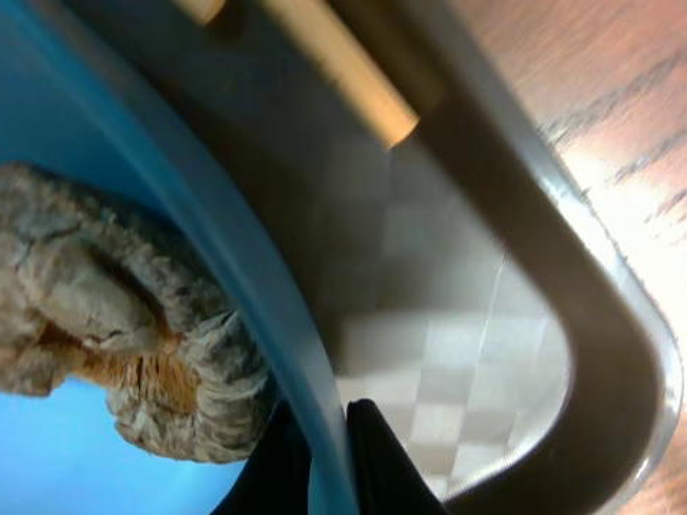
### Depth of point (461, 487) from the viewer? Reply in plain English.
In this image, the depth of point (461, 487) is roughly 12.0cm.

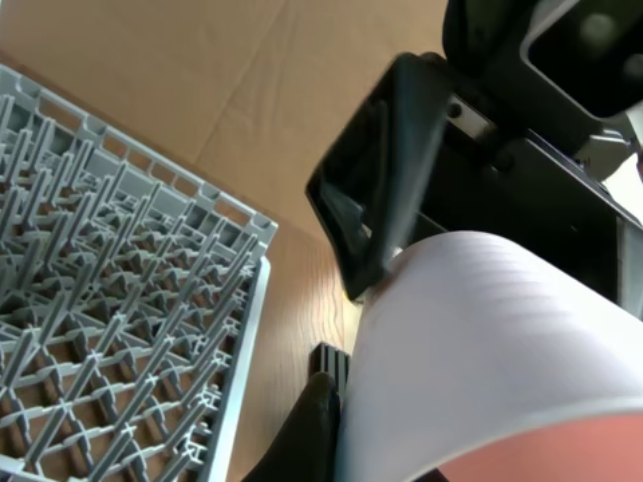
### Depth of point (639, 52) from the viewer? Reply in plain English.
In this image, the depth of point (639, 52) is roughly 13.4cm.

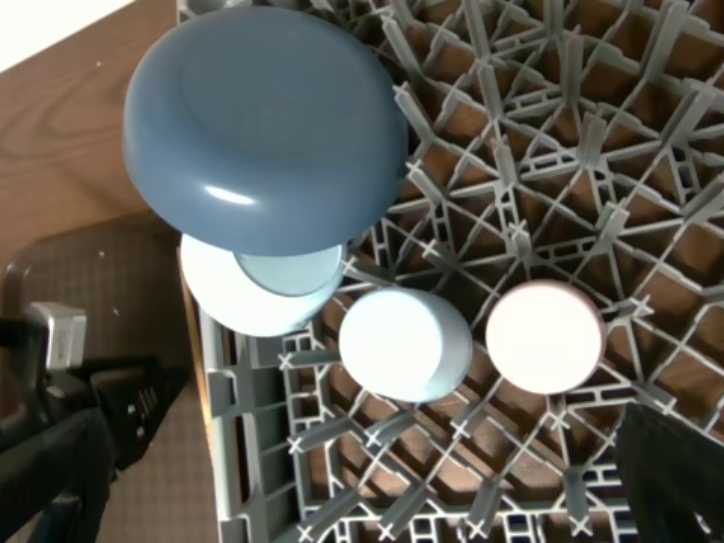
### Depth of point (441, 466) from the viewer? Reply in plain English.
In this image, the depth of point (441, 466) is roughly 35.5cm.

